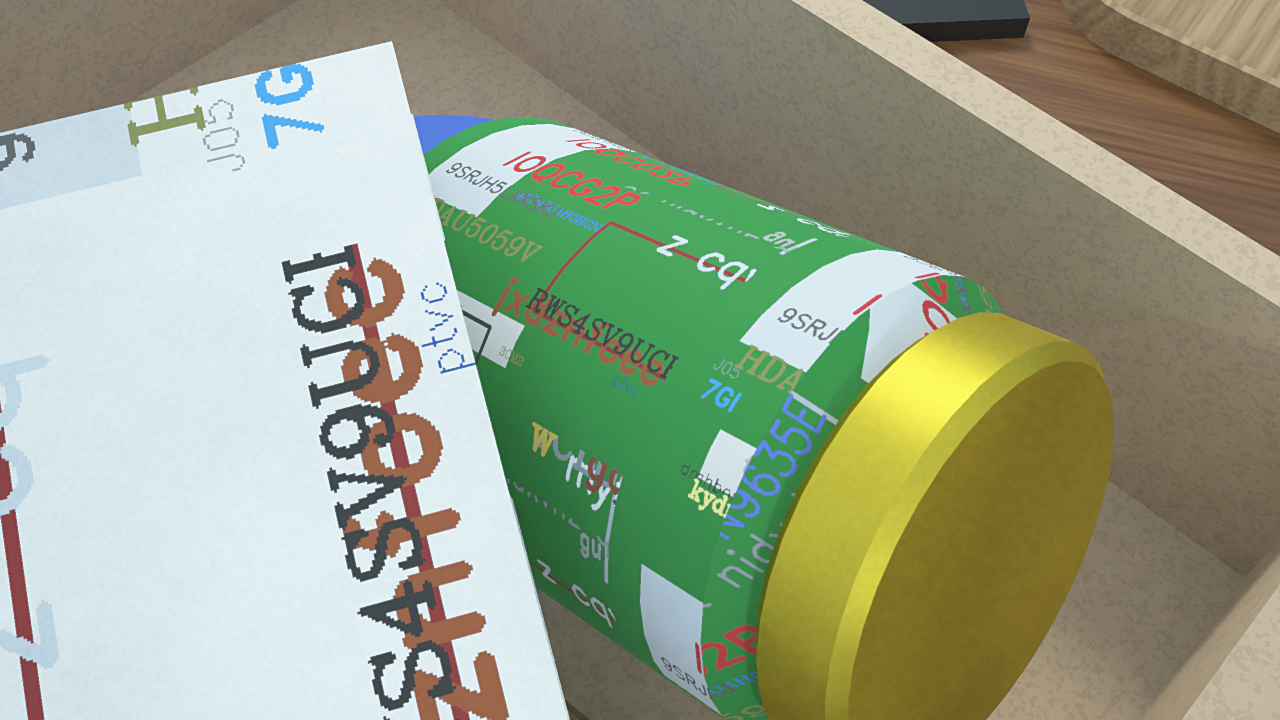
Can you see whether the jar seen at <766, 434> or the spot at <429, 143> is farther from the camera?
spot at <429, 143>
What is the distance between the jar seen at <766, 434> and the spot at <1046, 492>, measured point to point in cm?
4.5
Compared with the spot at <700, 43>, is the spot at <850, 699> closer to the camera? (Y/N)
Y
Estimate depth: the spot at <1046, 492>. [cm]
18.7
So how far away from us is the spot at <1041, 342> in this picture in cm?
17.4
Would you say the spot at <624, 562> or the spot at <1223, 106> is farther from the camera?
spot at <1223, 106>
Between the spot at <624, 562> and the spot at <1041, 342>, how far is it in cm?
6.1
How far would I have to move to get from the spot at <1223, 106> to the spot at <850, 699> in a straight line in cm?
26.9
